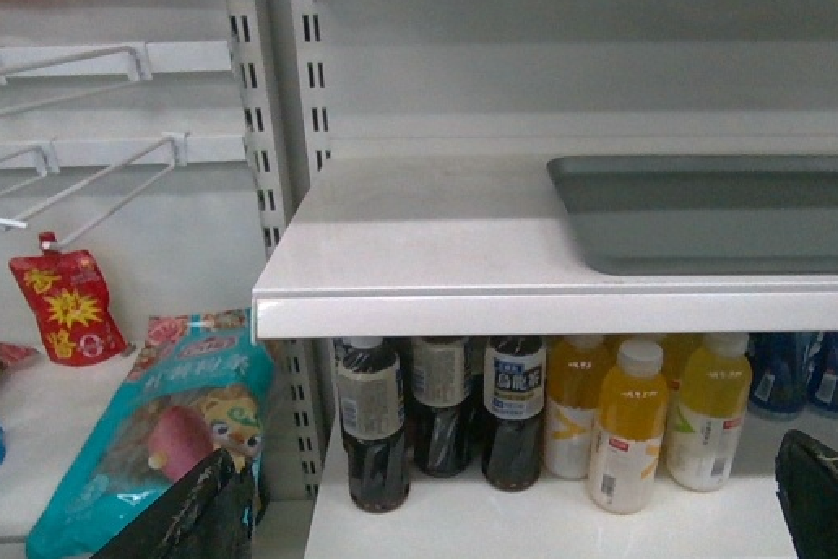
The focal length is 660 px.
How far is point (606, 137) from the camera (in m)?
0.754
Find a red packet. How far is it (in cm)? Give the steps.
Position in the image: (69, 307)
Edges: (40, 235), (97, 363)
Apparent size = √((97 - 40)² + (363 - 235)²) = 140 px
True size ≈ 17.2 cm
Distance = focal length · true size / apparent size = 660 · 17.2 / 140 = 81.1 cm
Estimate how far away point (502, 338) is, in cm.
63.1
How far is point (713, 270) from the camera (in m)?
0.478
